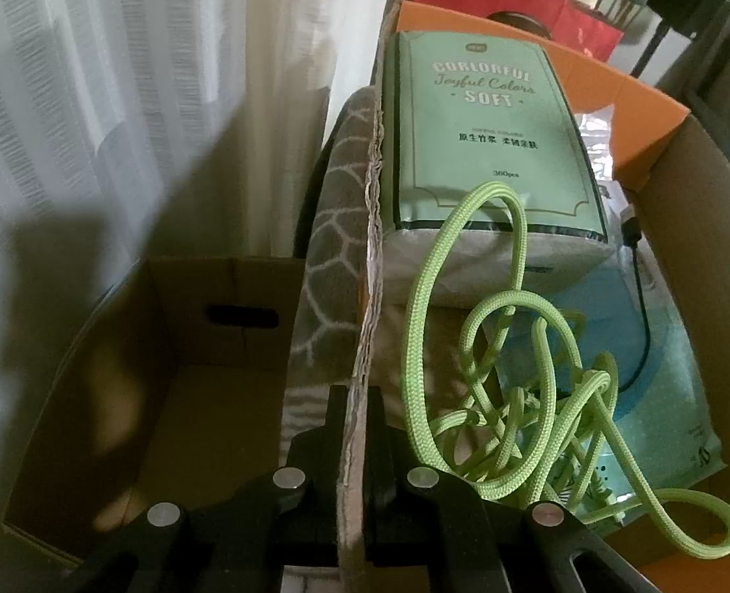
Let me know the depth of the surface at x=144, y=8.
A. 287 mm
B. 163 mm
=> B.
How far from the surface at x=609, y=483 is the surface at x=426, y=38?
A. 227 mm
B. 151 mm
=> A.
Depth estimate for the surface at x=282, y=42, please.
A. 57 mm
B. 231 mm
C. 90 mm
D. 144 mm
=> B.
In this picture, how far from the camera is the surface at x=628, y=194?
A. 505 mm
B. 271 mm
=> B.
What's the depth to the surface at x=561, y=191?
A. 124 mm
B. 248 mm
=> A.
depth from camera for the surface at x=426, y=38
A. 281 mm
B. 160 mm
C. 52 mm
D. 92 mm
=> B.
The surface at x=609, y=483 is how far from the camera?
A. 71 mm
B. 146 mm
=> B.
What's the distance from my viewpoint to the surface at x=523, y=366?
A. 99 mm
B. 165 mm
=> B.
